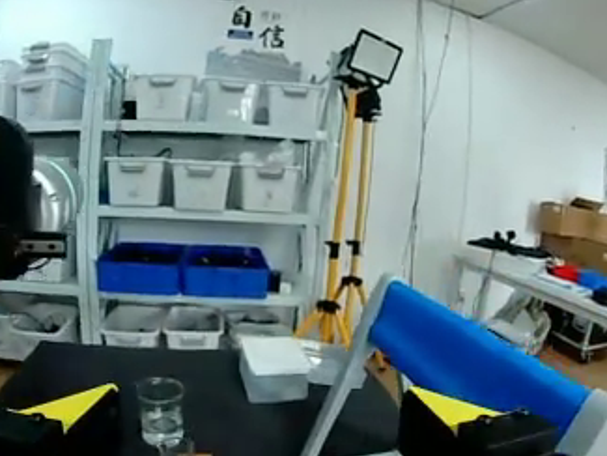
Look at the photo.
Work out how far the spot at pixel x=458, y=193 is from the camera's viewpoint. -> ~2.8 meters.
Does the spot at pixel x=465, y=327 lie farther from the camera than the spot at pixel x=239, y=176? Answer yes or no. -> No.
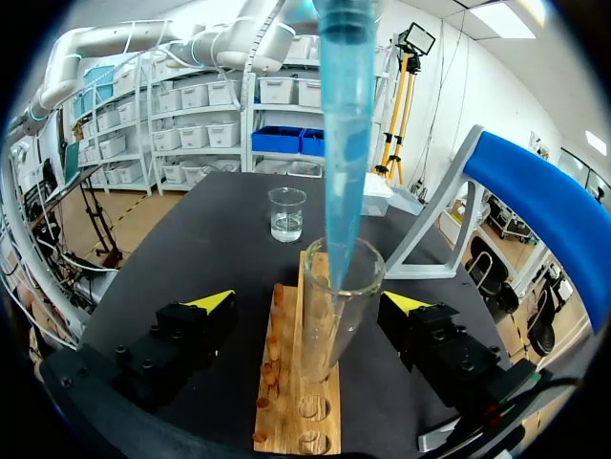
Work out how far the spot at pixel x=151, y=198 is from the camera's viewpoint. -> ~1.9 meters.
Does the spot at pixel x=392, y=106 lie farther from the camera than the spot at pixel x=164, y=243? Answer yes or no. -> Yes.
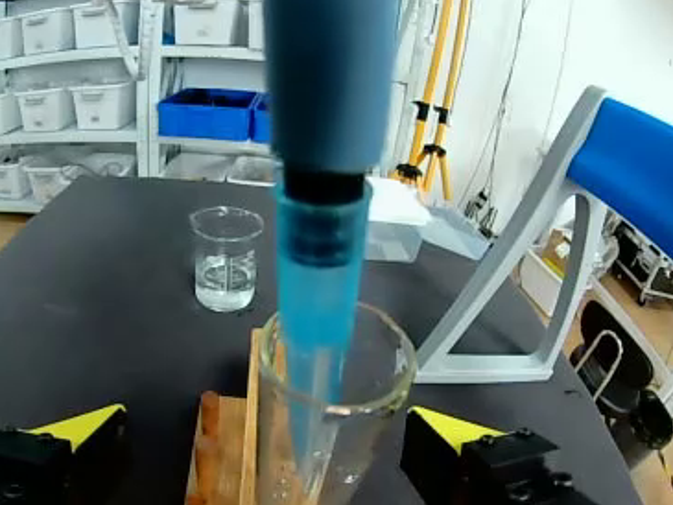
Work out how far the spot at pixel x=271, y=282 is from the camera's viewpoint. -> ~0.4 meters.
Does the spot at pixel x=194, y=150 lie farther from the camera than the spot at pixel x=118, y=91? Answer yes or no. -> Yes.
